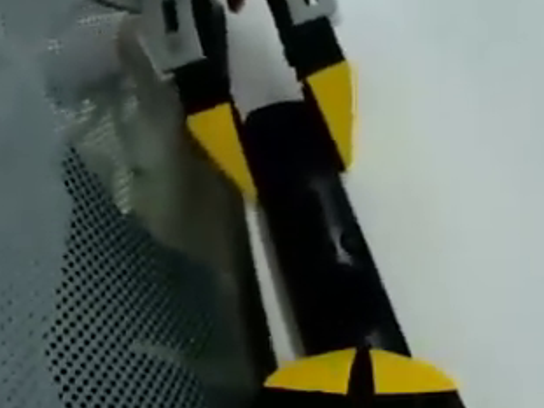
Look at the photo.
Depth to the spot near [322, 237], please. In meters, please. Digits only.
0.152
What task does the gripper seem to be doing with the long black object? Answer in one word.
Grasping
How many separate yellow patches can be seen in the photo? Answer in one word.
Four
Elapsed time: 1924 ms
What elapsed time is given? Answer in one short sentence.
The elapsed time is 1924 ms.
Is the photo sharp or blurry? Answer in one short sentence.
The photo is rather blurry and lacks fine detail.
